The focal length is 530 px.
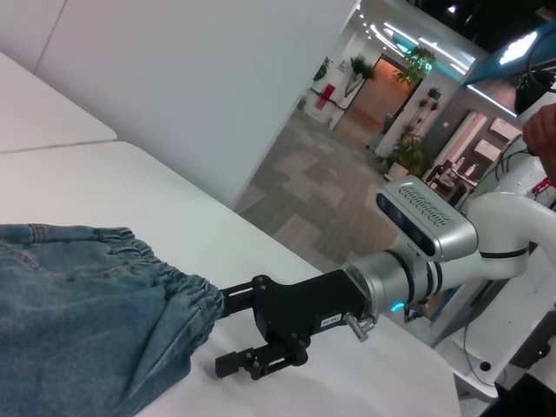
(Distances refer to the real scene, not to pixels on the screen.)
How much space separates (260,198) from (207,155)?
2.126m

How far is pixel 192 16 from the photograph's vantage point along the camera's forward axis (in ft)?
2.530

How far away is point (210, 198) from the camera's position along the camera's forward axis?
0.784 m

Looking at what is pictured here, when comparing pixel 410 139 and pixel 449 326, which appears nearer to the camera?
pixel 449 326

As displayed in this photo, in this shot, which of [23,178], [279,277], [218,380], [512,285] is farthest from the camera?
[512,285]

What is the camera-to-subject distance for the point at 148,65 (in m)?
0.800

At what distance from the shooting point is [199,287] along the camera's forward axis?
0.442m

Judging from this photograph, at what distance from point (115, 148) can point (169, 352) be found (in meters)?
0.440

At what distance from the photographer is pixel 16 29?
0.829 meters

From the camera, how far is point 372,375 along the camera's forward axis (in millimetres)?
578

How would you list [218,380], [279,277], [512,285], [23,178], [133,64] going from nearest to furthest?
1. [218,380]
2. [23,178]
3. [279,277]
4. [133,64]
5. [512,285]

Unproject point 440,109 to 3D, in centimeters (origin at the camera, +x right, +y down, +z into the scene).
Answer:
(162.7, -99.4, 516.6)

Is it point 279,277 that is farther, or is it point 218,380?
point 279,277

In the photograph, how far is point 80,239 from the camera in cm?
47.9

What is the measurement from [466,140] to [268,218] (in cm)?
305.6

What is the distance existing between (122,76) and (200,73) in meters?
0.124

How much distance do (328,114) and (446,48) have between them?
1265mm

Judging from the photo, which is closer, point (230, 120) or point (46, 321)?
point (46, 321)

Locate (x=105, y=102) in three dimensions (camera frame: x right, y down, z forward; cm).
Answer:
(-25.9, -17.0, 82.7)

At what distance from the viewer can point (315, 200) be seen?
352.6 centimetres

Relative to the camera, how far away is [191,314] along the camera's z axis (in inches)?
16.21

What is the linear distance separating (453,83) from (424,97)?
0.935 feet

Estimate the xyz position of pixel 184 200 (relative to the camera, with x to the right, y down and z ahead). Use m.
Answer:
(-0.120, -0.015, 0.725)
